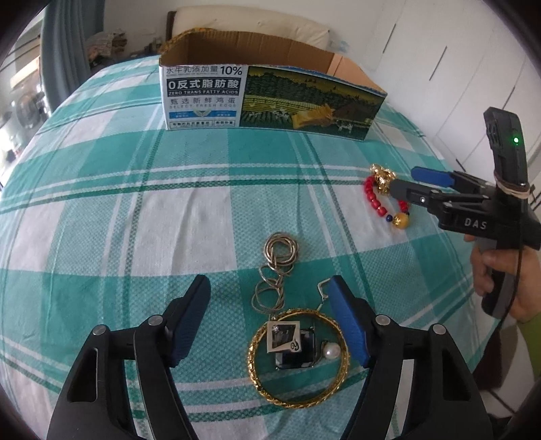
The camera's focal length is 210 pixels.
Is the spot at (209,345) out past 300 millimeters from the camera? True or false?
False

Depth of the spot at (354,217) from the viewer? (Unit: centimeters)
18.4 centimeters

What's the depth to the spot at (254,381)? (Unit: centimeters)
9.4 centimeters

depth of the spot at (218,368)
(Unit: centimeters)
10.0 centimeters

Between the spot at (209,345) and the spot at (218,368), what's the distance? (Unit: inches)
0.6 inches

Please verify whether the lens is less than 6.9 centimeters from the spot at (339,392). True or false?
False

